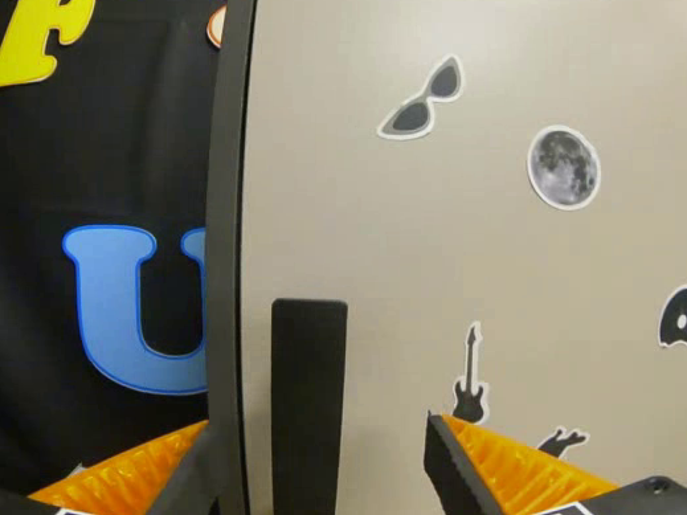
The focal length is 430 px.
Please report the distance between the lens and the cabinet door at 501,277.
The cabinet door at 501,277 sits 197 mm from the camera.
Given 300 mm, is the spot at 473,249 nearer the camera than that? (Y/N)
Y
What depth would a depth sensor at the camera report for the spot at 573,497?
The distance from the camera to the spot at 573,497 comes out to 83 mm.
